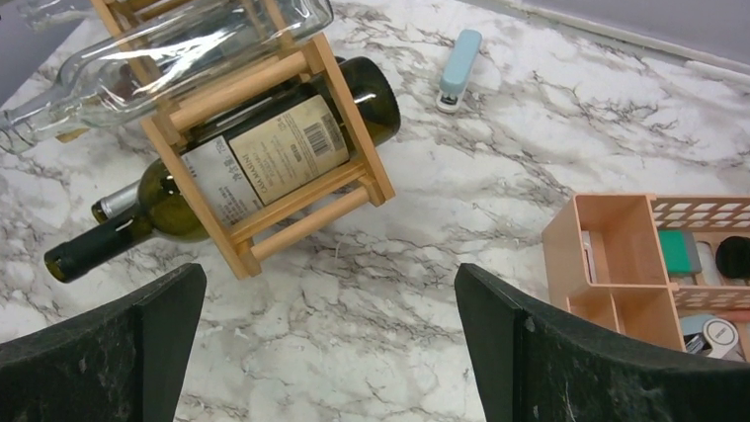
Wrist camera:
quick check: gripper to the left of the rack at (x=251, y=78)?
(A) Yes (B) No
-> (B) No
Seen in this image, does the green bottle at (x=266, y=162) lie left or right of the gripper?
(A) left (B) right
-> (A) left
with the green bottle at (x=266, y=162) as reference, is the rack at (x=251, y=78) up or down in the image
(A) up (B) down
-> (A) up
